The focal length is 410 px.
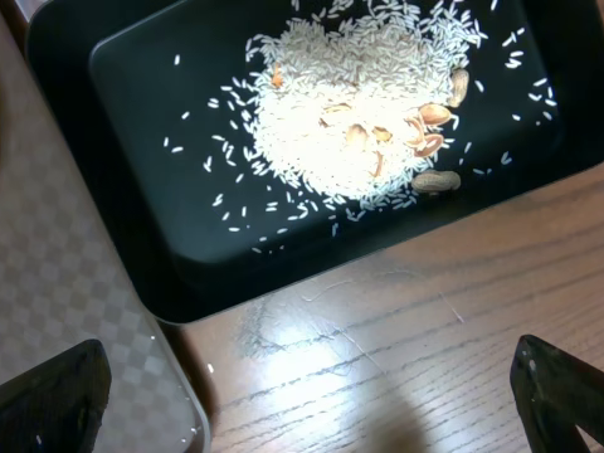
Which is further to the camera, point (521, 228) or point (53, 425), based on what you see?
point (521, 228)

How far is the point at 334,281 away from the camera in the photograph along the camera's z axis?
264 millimetres

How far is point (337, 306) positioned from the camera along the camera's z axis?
0.267 meters

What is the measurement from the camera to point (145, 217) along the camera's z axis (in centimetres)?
26.0

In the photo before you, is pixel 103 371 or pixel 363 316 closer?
pixel 103 371

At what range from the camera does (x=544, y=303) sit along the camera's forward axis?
257 millimetres

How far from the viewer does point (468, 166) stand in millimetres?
244

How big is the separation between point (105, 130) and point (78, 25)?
5.9 centimetres

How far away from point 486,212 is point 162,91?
0.700ft

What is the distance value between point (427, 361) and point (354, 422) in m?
0.065

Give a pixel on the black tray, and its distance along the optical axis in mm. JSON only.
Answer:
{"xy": [155, 271], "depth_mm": 250}

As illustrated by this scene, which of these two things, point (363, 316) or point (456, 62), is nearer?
point (456, 62)

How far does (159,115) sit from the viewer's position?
0.253 metres

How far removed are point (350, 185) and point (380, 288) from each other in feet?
0.228

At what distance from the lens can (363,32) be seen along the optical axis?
236 millimetres

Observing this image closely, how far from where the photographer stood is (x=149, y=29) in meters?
0.247

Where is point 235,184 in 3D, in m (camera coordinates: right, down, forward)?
(-0.041, -0.026, 0.256)

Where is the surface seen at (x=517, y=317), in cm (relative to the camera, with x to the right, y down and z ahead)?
(13.8, 5.8, 25.9)
